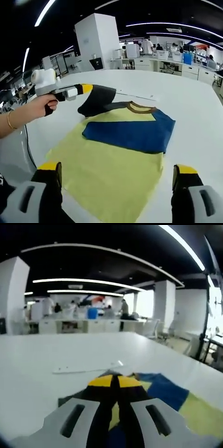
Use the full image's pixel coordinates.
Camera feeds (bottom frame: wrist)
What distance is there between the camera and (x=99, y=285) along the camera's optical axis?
5618mm

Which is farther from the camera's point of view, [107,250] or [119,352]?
[107,250]

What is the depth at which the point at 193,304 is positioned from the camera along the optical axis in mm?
3098

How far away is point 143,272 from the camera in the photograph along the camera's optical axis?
331.8cm

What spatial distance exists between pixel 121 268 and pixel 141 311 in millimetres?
2825

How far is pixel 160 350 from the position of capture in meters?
0.61

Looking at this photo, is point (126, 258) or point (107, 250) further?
point (126, 258)

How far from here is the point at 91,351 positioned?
548 millimetres

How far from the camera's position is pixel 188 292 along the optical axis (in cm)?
325.7

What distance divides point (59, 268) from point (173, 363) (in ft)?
14.59

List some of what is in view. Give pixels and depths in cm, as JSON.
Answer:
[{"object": "thin white strip", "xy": [87, 368], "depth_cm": 37.7}]

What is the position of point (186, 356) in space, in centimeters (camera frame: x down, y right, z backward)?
(13.6, 48.9, -49.5)

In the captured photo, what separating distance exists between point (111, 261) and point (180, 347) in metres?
3.77

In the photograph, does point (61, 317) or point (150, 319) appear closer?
point (61, 317)

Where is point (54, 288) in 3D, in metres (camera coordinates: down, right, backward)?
(-3.000, -3.621, -4.944)

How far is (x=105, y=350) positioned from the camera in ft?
1.89

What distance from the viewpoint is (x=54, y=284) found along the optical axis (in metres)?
4.64

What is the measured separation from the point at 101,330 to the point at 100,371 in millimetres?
2005
